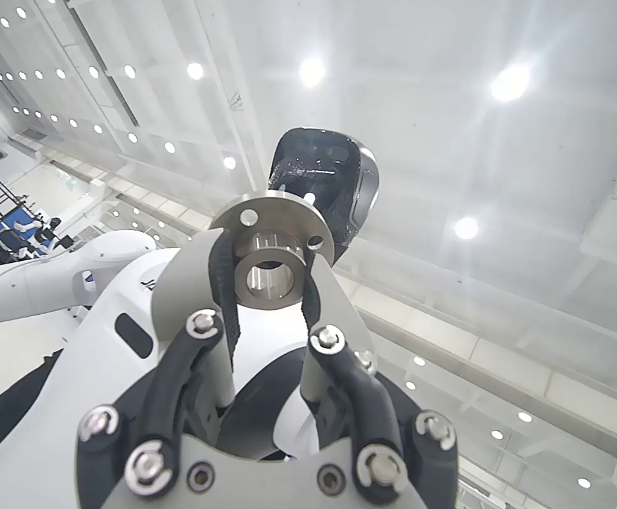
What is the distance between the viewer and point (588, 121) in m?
2.87

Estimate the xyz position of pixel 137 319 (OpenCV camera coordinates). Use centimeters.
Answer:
(-18.0, 6.9, 30.0)

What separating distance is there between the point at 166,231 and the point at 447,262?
5.67 metres

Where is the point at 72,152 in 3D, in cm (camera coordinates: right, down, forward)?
(-571.1, -251.6, 669.8)

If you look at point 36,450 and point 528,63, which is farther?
point 528,63

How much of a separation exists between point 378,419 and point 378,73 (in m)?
3.97

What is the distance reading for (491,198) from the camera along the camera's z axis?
3.79 meters

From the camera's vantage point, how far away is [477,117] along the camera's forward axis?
331.0 centimetres

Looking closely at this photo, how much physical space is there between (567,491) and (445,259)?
4.24m

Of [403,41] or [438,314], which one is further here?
[438,314]

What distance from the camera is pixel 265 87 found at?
13.678 ft

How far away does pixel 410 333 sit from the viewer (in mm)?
5253

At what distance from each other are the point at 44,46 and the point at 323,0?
19.963 ft

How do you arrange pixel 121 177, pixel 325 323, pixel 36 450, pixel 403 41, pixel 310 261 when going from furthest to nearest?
pixel 121 177 > pixel 403 41 > pixel 36 450 > pixel 310 261 > pixel 325 323

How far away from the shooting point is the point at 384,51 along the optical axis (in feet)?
10.72

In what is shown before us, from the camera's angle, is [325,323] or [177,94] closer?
[325,323]

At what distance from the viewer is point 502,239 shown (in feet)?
13.35

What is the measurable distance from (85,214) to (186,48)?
427.4 centimetres

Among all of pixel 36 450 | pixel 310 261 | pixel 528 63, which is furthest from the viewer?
pixel 528 63

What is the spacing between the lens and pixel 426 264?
4.83 metres

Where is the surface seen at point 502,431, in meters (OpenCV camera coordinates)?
(3.248, 2.951, 5.307)

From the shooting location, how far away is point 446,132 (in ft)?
11.64

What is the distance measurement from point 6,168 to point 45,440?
323.42 inches
